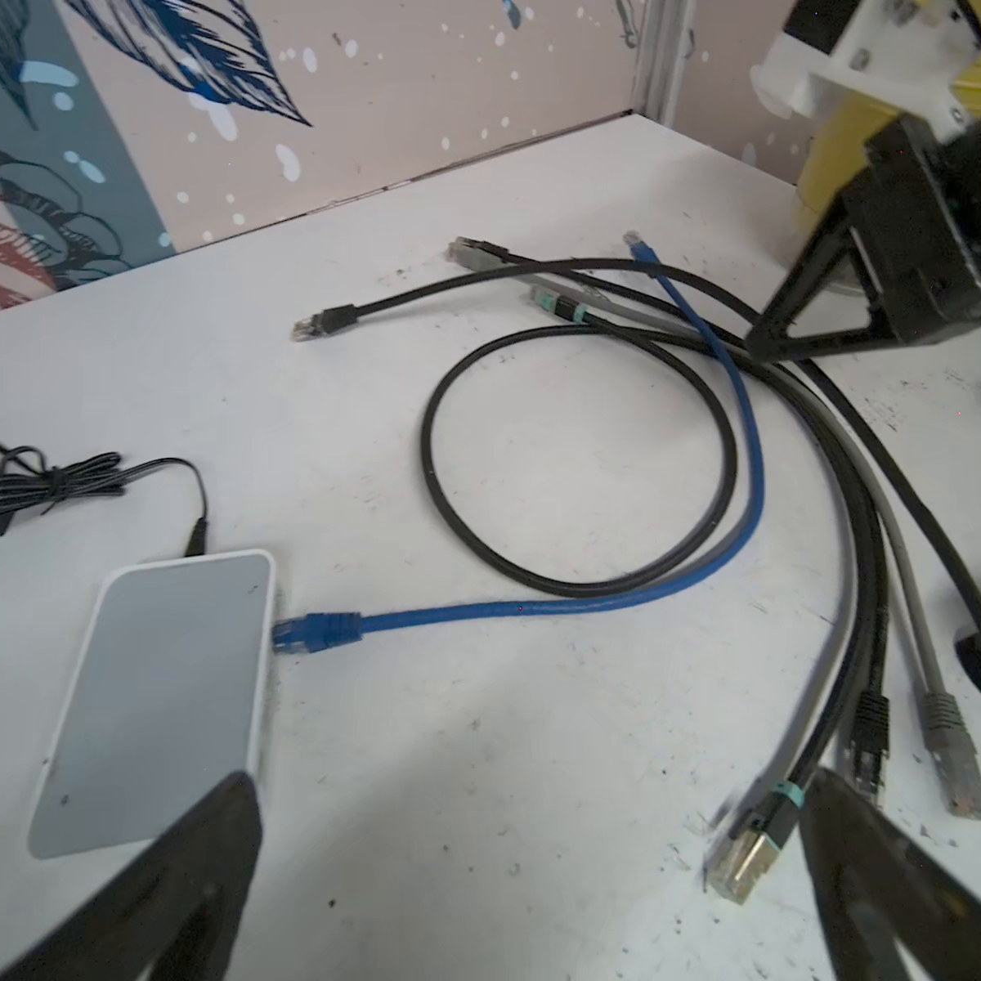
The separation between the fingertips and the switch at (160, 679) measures 17.8 cm.
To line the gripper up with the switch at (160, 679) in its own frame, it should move 13.5 cm to the left and 6.8 cm down.
